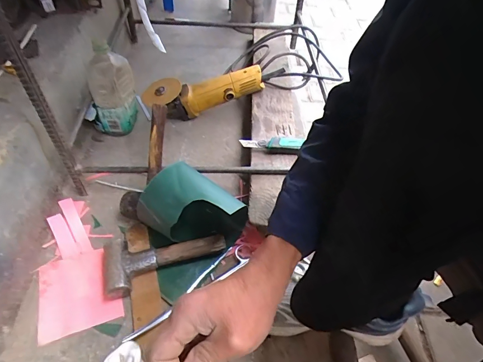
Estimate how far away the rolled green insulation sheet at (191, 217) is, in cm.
55.4
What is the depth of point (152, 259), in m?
0.527
